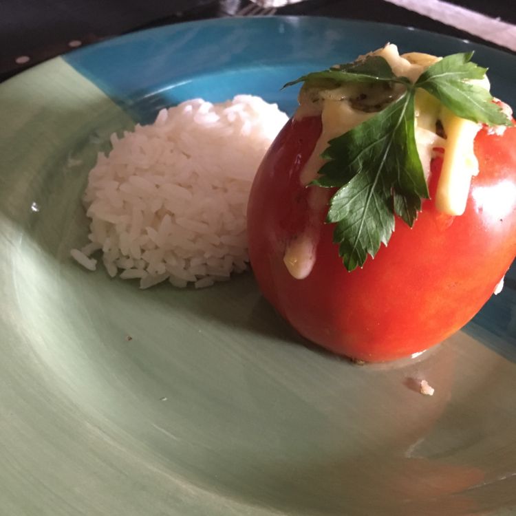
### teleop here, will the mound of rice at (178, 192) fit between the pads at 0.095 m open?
Yes

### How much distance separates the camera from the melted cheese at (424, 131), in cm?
22.8 cm

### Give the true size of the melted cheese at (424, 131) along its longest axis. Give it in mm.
65 mm

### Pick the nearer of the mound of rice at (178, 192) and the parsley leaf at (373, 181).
The parsley leaf

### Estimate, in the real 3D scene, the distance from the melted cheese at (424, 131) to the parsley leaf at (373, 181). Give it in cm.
1.7 cm

